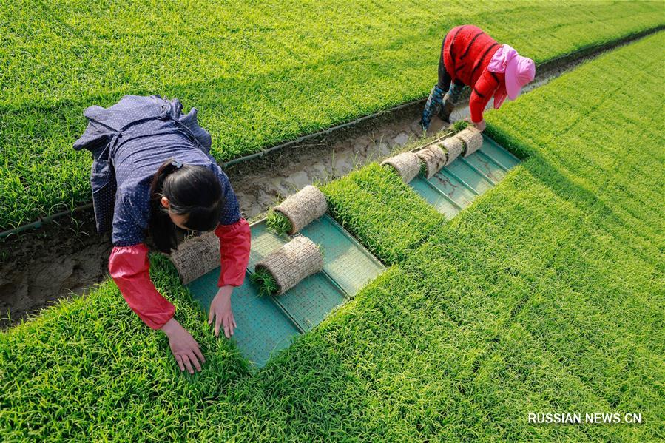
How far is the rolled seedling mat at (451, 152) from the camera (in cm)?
480.1
